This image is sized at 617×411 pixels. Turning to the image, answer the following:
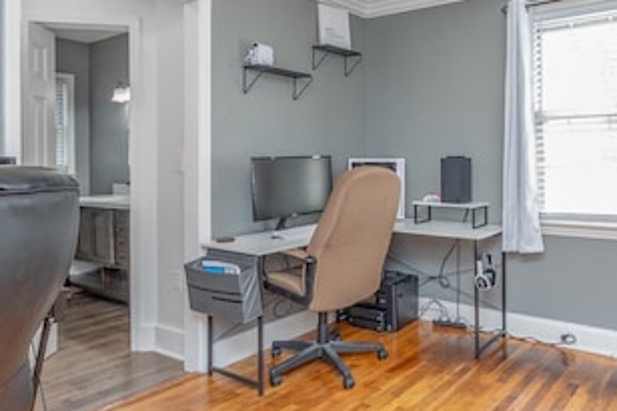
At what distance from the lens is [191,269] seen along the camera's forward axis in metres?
3.03

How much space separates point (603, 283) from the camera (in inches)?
114

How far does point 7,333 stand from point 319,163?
2.40 meters

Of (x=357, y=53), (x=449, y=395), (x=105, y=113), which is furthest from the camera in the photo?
(x=105, y=113)

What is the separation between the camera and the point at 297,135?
3.66 m

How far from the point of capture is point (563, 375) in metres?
2.70

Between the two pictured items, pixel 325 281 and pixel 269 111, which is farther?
pixel 269 111

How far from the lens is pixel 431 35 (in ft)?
11.9

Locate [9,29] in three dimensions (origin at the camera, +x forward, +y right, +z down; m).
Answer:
(2.40, -1.19, -0.75)

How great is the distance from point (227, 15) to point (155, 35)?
0.53m

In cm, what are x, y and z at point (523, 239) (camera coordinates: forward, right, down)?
(310, 137, 22)

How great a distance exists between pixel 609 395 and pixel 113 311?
3666 millimetres

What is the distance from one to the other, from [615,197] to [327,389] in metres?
1.98

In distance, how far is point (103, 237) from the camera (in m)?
4.77

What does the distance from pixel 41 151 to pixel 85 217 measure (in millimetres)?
645

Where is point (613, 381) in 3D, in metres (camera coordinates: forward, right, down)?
(2.58, 1.64, 0.95)

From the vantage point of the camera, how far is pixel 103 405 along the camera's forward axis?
2894 millimetres

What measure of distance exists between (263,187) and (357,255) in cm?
79

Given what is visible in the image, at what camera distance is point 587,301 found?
2973 mm

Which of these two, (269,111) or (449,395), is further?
(269,111)

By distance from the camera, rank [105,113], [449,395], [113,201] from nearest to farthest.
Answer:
[449,395] → [113,201] → [105,113]

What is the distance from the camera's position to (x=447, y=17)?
3529mm

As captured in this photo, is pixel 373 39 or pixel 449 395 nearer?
pixel 449 395
